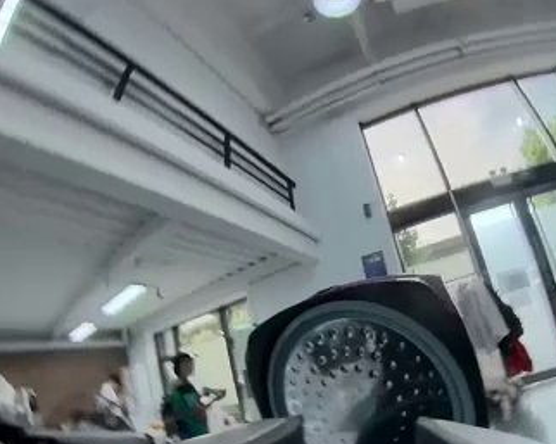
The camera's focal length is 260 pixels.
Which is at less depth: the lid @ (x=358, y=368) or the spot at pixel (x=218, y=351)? lid @ (x=358, y=368)
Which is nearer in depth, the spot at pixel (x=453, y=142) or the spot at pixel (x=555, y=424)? spot at pixel (x=555, y=424)
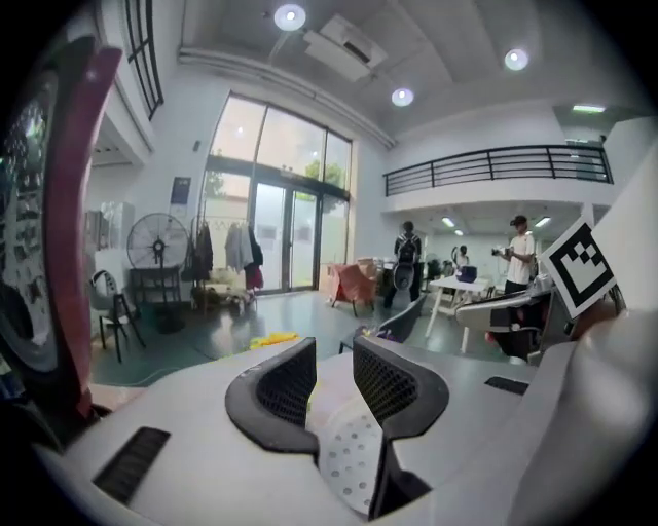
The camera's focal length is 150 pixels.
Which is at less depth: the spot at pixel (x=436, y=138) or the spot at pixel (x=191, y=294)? spot at pixel (x=191, y=294)
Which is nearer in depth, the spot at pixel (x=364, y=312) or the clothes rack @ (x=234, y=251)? clothes rack @ (x=234, y=251)
